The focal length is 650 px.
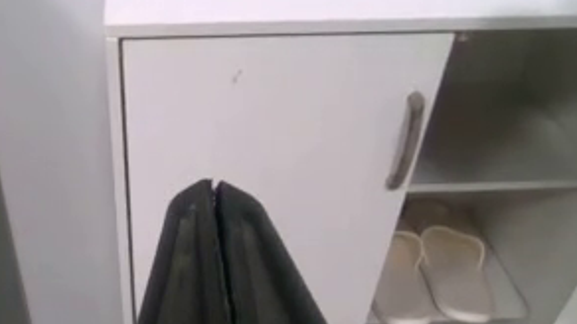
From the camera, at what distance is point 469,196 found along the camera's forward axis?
92.7cm

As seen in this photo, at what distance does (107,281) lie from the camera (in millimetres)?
949

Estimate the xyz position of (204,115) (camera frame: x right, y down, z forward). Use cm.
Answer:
(-6.4, -3.5, 49.8)

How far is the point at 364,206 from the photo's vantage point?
0.585 m

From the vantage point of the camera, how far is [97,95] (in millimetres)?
769

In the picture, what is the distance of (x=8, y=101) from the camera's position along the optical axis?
29.53 inches

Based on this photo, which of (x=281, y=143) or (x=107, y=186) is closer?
(x=281, y=143)

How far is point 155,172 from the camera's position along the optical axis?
52.2 cm

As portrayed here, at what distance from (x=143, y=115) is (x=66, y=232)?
0.462 m

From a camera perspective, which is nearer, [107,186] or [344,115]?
[344,115]

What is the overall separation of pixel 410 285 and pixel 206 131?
415mm

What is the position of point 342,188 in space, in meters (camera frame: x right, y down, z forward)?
(0.042, 0.023, 0.570)

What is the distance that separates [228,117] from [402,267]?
417mm

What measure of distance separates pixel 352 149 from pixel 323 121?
0.039 m

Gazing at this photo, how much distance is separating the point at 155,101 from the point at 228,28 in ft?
0.246

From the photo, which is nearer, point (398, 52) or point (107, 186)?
point (398, 52)

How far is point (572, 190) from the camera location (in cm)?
74.2

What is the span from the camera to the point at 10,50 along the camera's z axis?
0.715 meters

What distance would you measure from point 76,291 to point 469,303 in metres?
0.548

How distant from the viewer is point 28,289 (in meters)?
0.935

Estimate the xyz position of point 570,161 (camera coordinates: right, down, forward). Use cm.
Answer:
(27.5, 0.2, 72.8)
